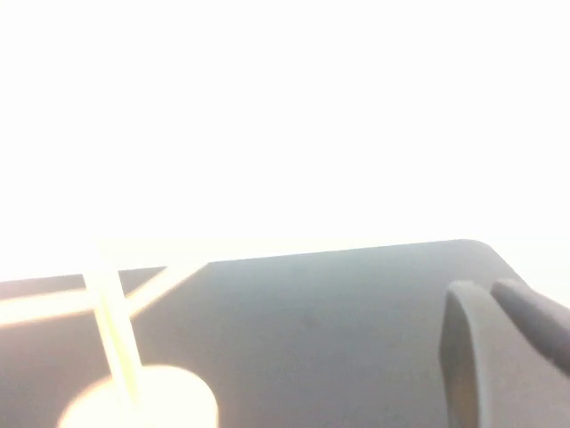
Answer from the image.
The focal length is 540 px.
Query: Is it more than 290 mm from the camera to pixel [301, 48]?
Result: yes
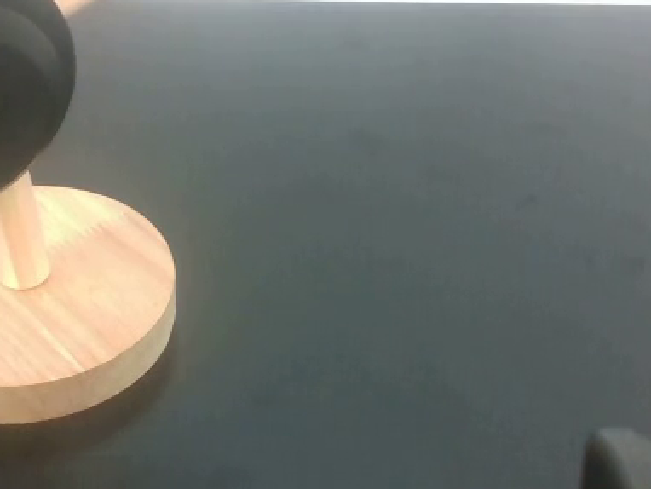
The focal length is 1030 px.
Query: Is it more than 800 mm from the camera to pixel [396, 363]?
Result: no
